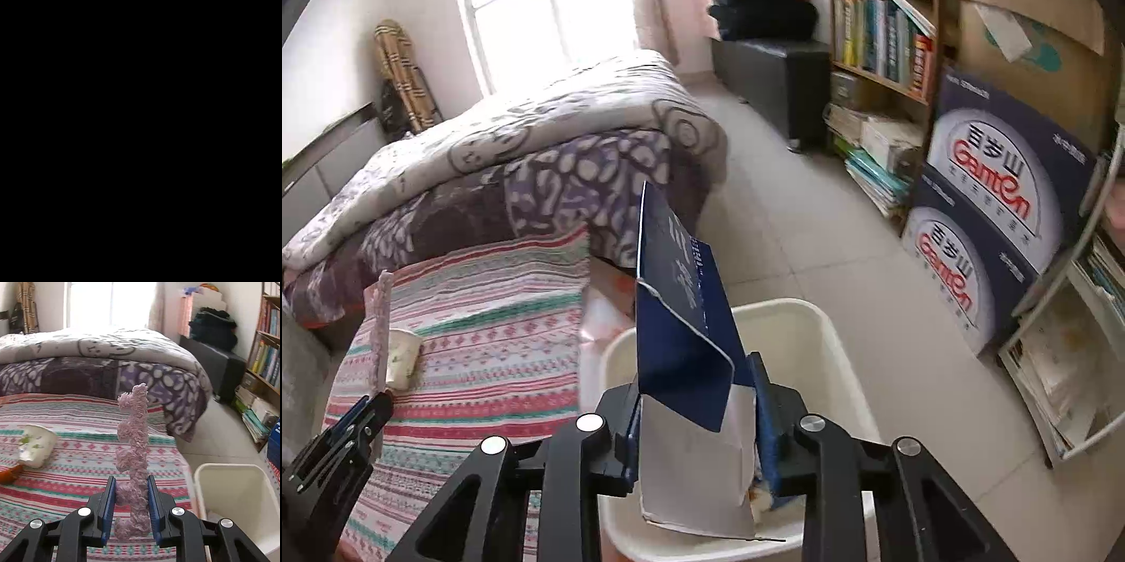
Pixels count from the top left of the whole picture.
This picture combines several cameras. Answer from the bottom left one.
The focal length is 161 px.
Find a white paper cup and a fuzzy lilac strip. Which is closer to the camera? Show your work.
White paper cup: at (37, 445), depth ≈ 26.6 cm
Fuzzy lilac strip: at (133, 431), depth ≈ 13.8 cm
Comparison: 13.8 < 26.6
Closer to the camera: fuzzy lilac strip
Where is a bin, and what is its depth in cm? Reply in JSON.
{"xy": [239, 504], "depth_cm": 36.9}
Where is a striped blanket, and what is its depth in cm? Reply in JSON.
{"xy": [82, 494], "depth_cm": 24.7}
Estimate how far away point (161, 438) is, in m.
0.348
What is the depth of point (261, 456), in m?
0.698
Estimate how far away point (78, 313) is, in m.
1.802
